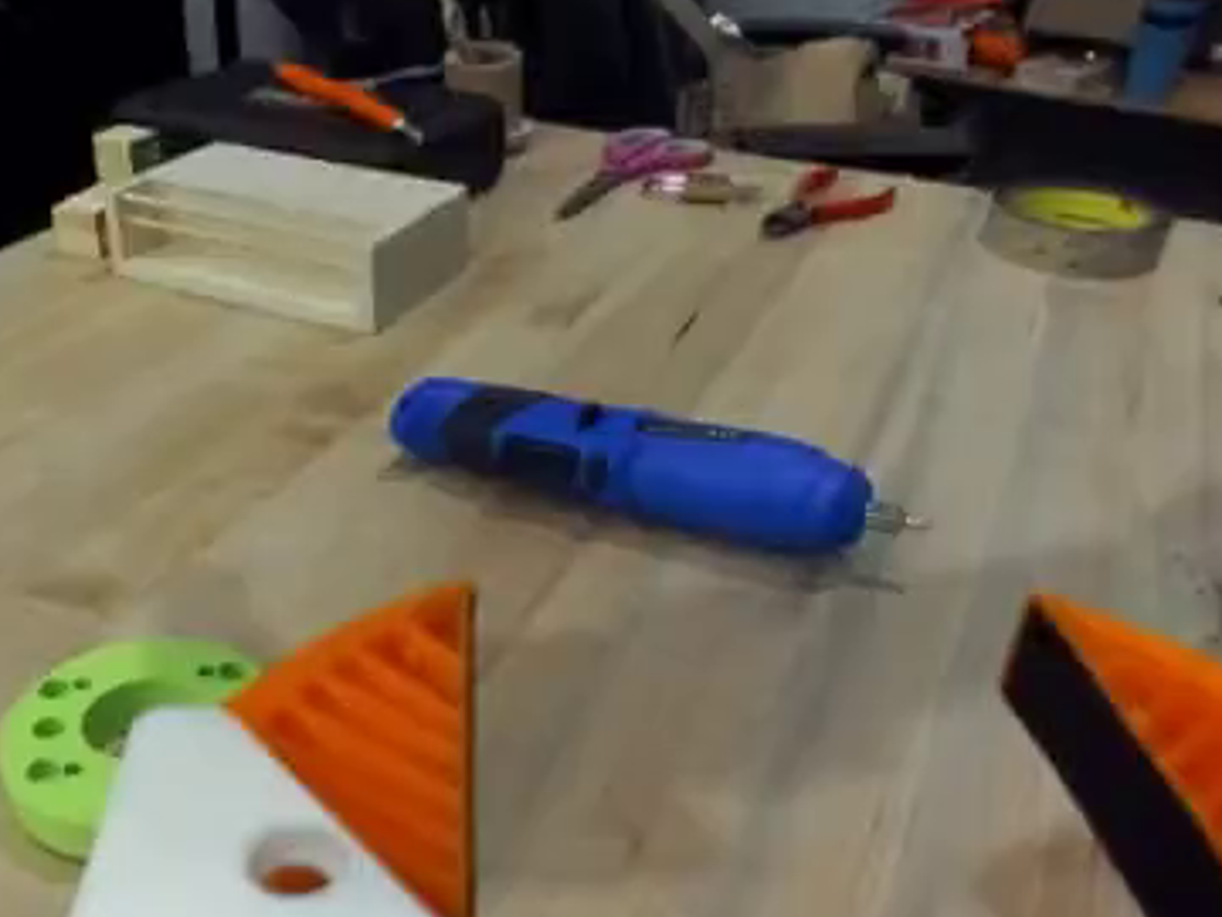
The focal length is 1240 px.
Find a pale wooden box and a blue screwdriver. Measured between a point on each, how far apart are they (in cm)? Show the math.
Pale wooden box: pixel (310, 239), depth: about 68.4 cm
Blue screwdriver: pixel (741, 487), depth: about 48.3 cm
Gap across the image: about 24.0 cm
Depth gap = 68.4 - 48.3 = 20.1 cm
Total distance = sqrt(gap across the image^2 + depth gap^2) = sqrt(24.0^2 + 20.1^2) = 31.3 cm
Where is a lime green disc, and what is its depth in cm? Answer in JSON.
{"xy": [62, 728], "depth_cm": 38.9}
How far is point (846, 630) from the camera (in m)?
0.46
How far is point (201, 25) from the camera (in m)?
2.49
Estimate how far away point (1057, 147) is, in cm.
190.3
